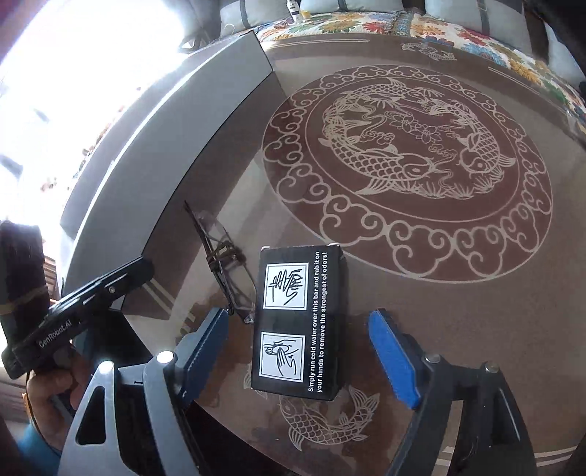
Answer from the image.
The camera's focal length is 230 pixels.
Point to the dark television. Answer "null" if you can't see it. null
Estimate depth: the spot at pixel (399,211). 17.2 centimeters.
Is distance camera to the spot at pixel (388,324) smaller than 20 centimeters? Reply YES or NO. YES.
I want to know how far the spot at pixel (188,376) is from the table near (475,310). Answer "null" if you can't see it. 18.4 centimeters.
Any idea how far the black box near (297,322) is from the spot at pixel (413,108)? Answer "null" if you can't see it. 26.3 centimeters.
